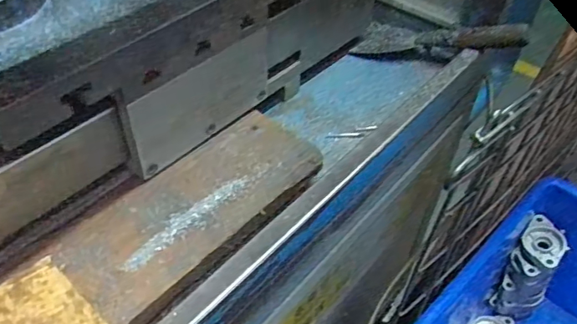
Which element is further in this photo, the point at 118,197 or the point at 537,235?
the point at 537,235

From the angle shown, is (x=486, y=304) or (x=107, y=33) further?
(x=486, y=304)

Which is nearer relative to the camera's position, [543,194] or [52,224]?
[52,224]

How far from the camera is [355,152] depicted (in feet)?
1.800

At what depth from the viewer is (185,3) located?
0.439 m

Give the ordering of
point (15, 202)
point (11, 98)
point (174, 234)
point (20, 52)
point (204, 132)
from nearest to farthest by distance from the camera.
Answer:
1. point (11, 98)
2. point (20, 52)
3. point (15, 202)
4. point (174, 234)
5. point (204, 132)

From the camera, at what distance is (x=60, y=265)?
16.82 inches

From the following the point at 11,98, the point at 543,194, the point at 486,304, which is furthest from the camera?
the point at 486,304

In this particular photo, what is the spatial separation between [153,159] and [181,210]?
5.8cm

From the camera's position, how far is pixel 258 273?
0.462 m

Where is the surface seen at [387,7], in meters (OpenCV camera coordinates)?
(0.157, -0.245, 0.814)

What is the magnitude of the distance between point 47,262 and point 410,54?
1.825 ft

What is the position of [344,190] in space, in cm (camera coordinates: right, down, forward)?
(5.9, 3.0, 53.2)

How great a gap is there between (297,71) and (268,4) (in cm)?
14.9

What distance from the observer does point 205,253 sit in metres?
0.459

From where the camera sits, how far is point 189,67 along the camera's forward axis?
0.472 meters

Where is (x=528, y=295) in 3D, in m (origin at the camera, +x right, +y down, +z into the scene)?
(0.435, 0.242, 0.932)

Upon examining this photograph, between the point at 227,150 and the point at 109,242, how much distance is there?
155mm

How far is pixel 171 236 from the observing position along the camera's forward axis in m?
0.465

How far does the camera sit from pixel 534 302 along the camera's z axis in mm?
945

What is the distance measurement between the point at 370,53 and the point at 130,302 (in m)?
0.509

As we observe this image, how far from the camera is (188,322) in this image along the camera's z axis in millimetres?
405

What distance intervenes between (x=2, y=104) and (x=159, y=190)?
7.28 inches
